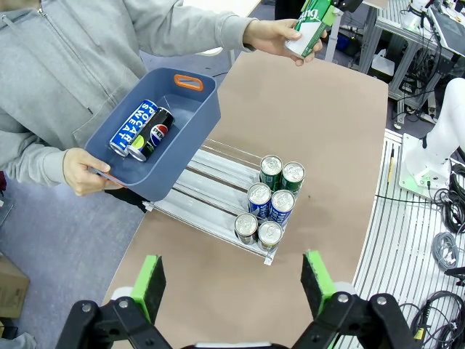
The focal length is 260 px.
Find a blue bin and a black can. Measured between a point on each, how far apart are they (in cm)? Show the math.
Blue bin: at (186, 94), depth ≈ 60.2 cm
Black can: at (158, 125), depth ≈ 52.3 cm
Gap in the image plane ≈ 10.1 cm
Depth gap = 60.2 - 52.3 = 7.9 cm
Distance = √(gap in the image plane² + depth gap²) = √(10.1² + 7.9²) = 12.8 cm
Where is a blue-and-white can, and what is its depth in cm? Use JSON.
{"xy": [142, 114], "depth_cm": 53.8}
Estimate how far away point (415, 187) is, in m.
0.80
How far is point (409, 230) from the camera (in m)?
0.75
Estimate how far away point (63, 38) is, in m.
0.40
